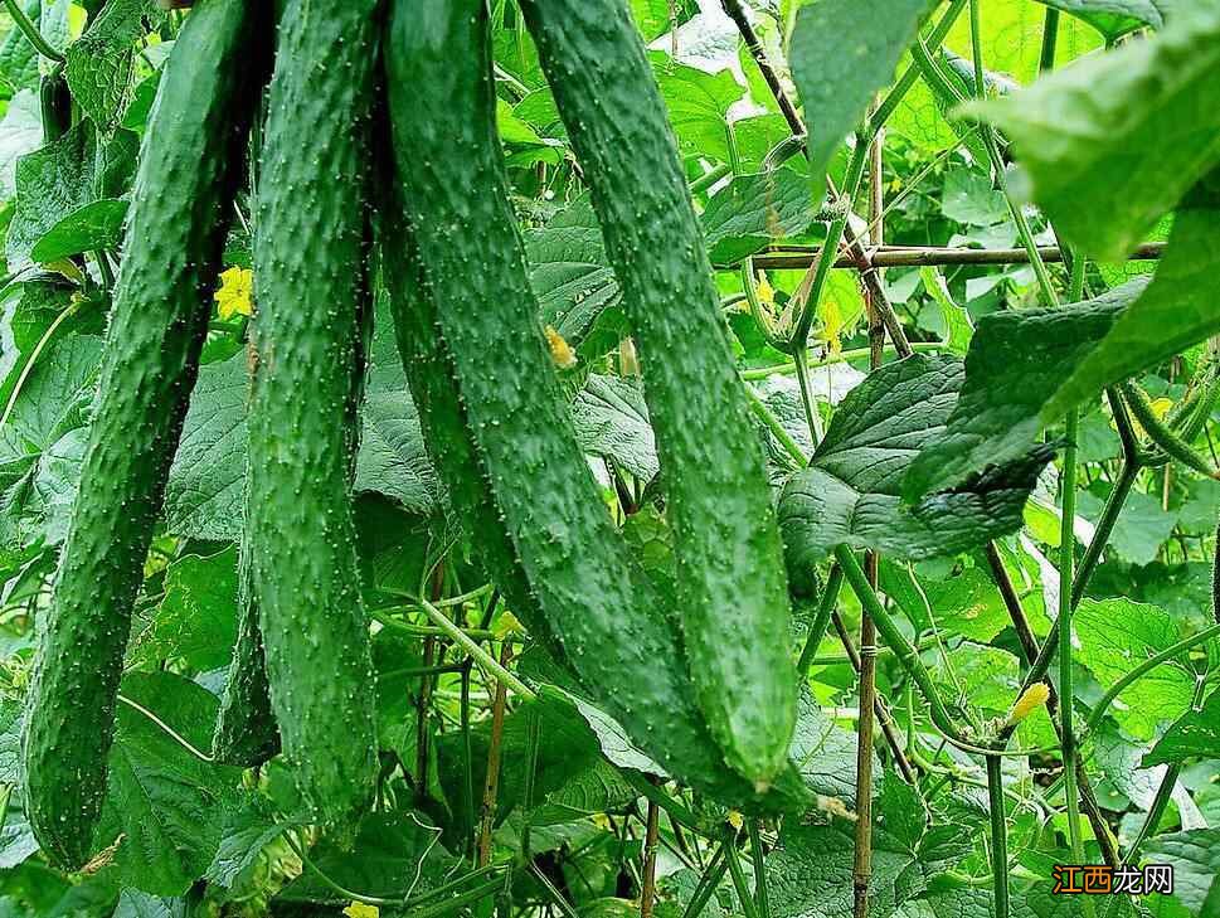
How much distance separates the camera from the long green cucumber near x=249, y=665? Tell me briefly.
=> Looks like 70.3 cm.
